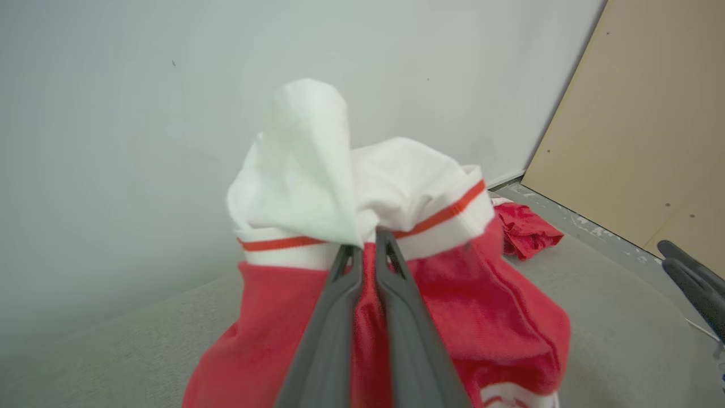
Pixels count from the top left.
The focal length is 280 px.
z offset the spot at (x=570, y=273) from the spot at (x=136, y=340): 174 mm
closer: the spot at (x=143, y=294) or the spot at (x=264, y=55): The spot at (x=264, y=55)
depth of the spot at (x=197, y=179): 501 mm
the spot at (x=614, y=299) depth value: 457 mm
viewer distance to the spot at (x=295, y=35): 486 mm
the spot at (x=295, y=35) → the spot at (x=143, y=294) length: 583 mm
point-to-point distance the spot at (x=197, y=179)–the spot at (x=264, y=55): 251 mm
spatial distance the spot at (x=614, y=299) to the spot at (x=136, y=340): 717 mm
